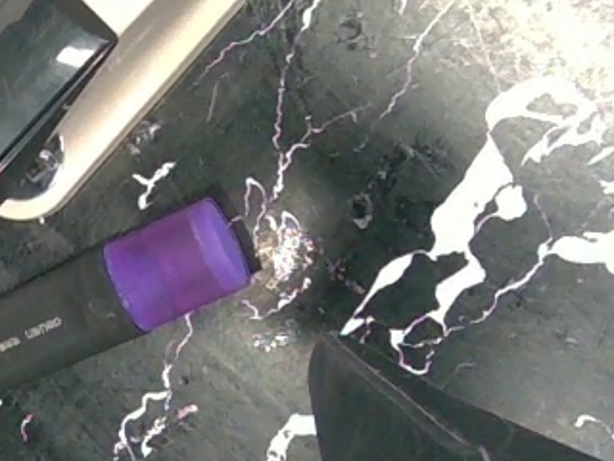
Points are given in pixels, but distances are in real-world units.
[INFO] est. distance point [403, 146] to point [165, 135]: 0.06m
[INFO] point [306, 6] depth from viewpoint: 0.22m
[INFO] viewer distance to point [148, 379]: 0.24m
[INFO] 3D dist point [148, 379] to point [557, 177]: 0.12m
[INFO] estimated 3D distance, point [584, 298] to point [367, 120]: 0.07m
